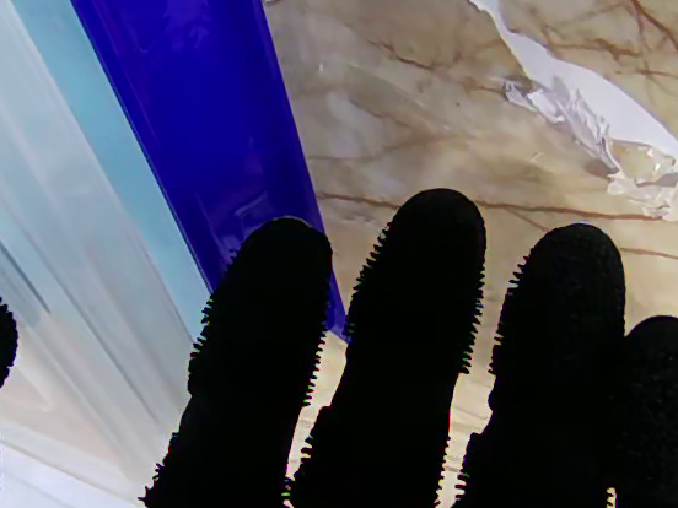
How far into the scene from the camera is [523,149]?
0.433ft

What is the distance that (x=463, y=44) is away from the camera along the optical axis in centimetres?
12.2

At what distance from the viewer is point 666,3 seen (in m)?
0.104

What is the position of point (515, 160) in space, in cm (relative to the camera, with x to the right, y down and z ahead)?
(3.4, -1.8, 13.5)

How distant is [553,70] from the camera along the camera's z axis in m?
0.118

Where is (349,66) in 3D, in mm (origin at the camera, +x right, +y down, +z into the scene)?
(2, -37, 137)

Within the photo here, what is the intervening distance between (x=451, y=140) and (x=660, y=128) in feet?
0.124

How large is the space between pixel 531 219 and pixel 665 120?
0.112 ft

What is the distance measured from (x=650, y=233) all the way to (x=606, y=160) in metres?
0.019

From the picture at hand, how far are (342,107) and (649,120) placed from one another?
2.31 inches

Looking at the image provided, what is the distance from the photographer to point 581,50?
114 millimetres

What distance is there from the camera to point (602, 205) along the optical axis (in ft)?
0.437

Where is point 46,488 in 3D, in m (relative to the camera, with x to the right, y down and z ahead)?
(-0.201, 0.161, 0.439)

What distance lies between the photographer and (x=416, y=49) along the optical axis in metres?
0.127

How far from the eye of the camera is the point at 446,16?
0.395 feet

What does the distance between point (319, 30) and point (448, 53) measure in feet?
0.085

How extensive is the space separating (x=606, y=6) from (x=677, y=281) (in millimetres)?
59

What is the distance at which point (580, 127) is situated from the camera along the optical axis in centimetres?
12.4
